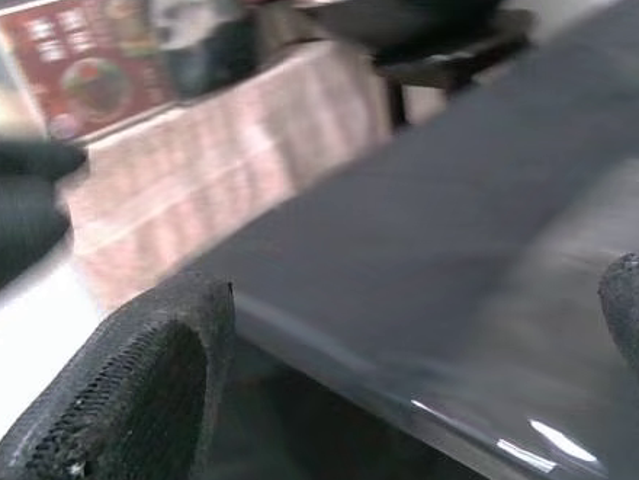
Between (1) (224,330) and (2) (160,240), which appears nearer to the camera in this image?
(1) (224,330)

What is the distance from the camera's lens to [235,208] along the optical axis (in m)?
1.04

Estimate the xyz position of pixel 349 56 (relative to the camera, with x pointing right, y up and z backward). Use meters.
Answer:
(0.055, 0.337, -1.076)

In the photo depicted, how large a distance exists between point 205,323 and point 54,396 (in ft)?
0.07

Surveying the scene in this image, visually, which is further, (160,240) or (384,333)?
(160,240)

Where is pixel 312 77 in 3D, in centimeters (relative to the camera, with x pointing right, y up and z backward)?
(-1.1, 28.9, -105.4)

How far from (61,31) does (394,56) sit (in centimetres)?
49.4

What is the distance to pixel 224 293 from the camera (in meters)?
0.10

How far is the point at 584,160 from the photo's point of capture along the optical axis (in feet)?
1.15

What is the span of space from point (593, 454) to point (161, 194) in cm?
88.1

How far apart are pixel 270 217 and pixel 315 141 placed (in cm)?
64.9

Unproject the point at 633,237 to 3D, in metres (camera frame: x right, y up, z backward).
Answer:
(0.145, 0.001, -0.261)

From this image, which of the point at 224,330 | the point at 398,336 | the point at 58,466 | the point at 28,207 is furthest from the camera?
the point at 398,336

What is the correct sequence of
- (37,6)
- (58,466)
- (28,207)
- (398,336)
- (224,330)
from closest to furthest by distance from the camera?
(58,466) → (224,330) → (28,207) → (398,336) → (37,6)

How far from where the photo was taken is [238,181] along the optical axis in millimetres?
1030

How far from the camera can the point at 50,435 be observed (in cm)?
6.4

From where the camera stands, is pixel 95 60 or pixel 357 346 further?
pixel 95 60

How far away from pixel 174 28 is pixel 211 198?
0.28 m

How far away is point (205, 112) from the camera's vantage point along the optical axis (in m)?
0.98

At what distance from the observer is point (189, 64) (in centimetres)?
97.2

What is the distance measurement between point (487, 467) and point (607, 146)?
0.796ft

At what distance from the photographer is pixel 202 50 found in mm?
973

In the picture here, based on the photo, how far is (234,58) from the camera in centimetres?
100.3
